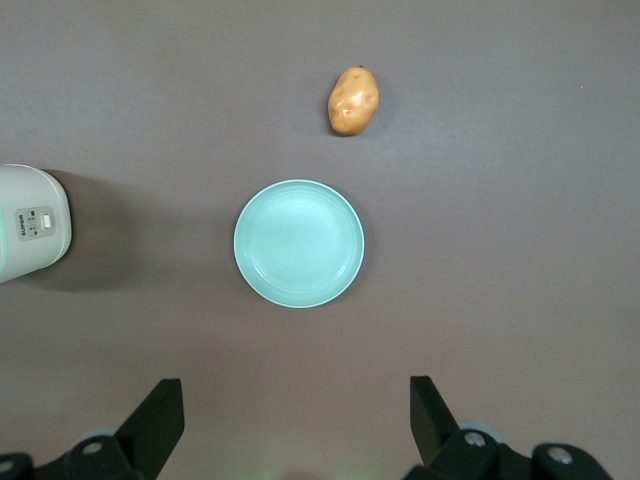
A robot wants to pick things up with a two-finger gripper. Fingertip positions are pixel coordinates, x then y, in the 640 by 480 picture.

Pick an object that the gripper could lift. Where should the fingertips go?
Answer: [[326, 89], [379, 118]]

